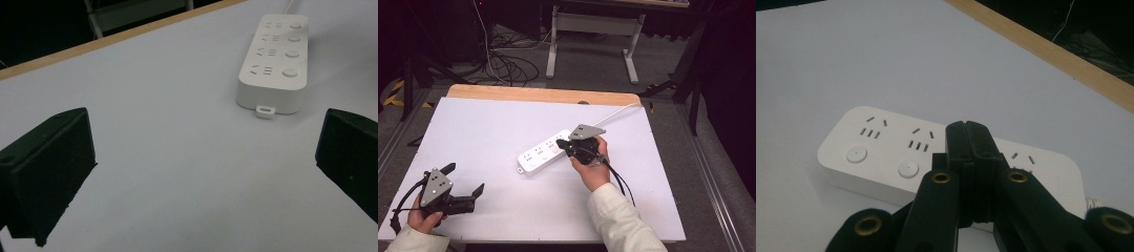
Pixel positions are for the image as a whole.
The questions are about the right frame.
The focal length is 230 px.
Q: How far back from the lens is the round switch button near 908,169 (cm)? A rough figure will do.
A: approximately 17 centimeters
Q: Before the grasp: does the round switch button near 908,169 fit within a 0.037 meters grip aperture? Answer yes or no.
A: yes
